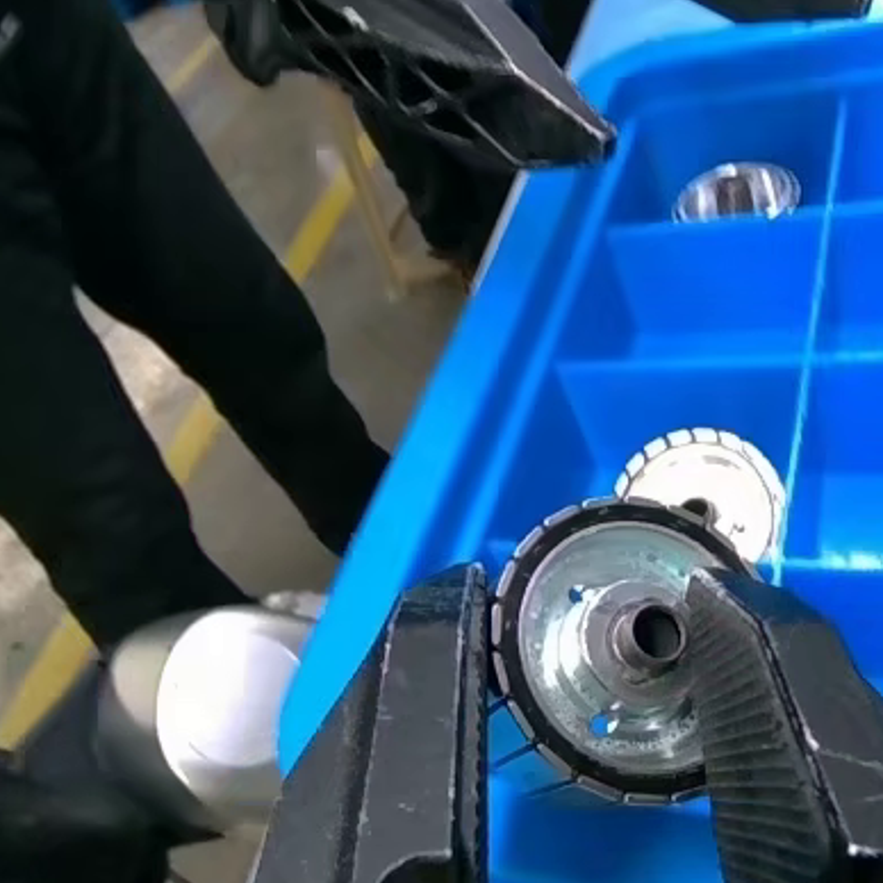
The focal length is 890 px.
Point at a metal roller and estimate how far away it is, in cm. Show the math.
Pixel: (592, 629)
Opposite edges: (577, 782), (643, 503)
Size in pixels = sqrt((643 - 577)^2 + (782 - 503)^2) = 287 px
Actual size ≈ 3.6 cm
Depth = focal length * actual size / size in pixels = 890 * 3.6 / 287 = 11.2 cm
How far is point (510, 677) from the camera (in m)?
0.103
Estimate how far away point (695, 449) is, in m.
0.187
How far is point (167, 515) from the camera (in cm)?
85.9
